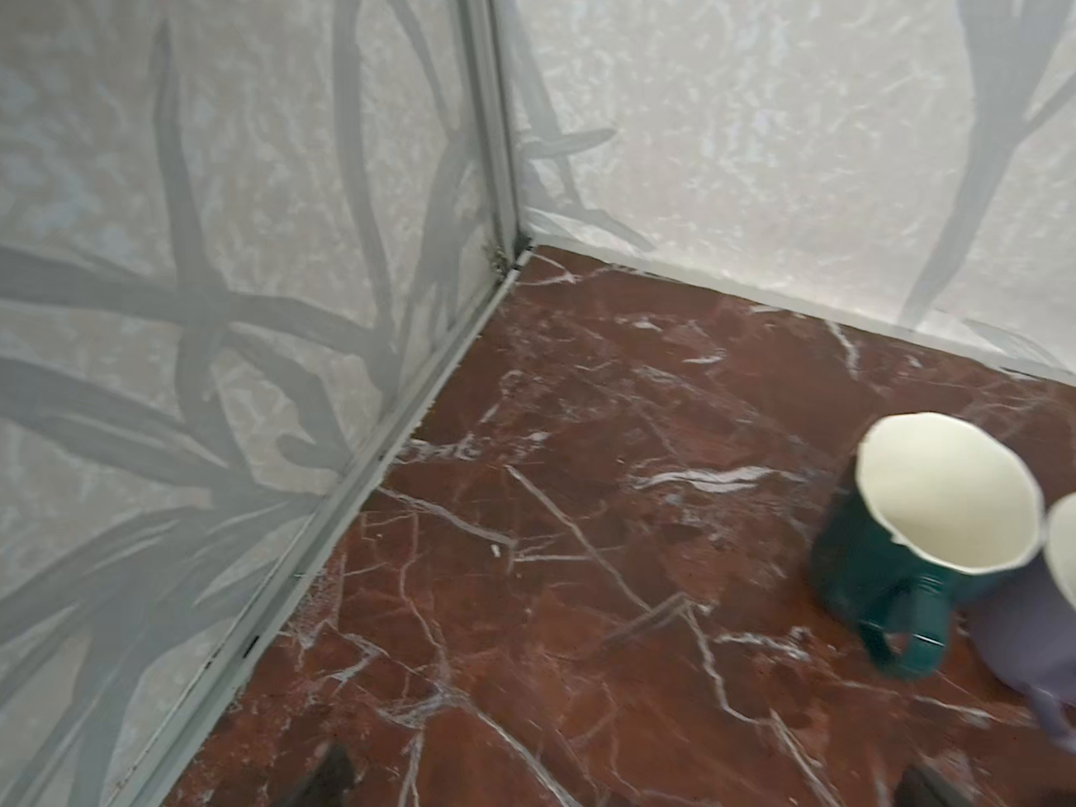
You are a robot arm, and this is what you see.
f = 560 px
Can u tell how long the dark teal mug @ x=934, y=518 is
No need to be exact. Tell me briefly.
=> Approximately 12 cm.
The dark teal mug @ x=934, y=518 — depth? No need to be exact. Tell me briefly.
=> Approximately 30 cm.
